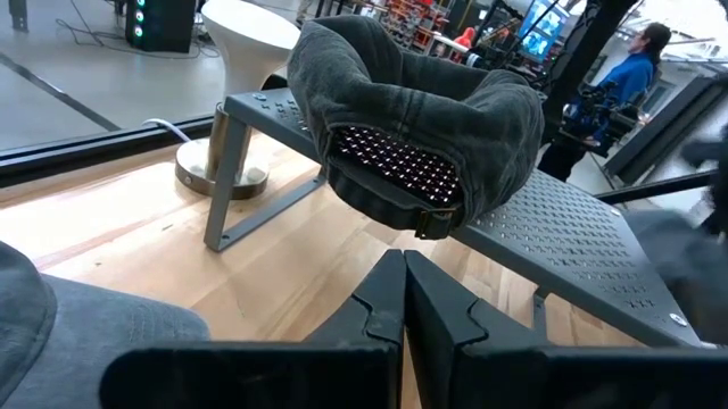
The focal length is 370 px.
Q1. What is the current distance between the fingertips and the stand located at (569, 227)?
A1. ~9.0 inches

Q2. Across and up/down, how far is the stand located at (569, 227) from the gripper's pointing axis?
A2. 5.8 inches to the right; 2.2 inches down

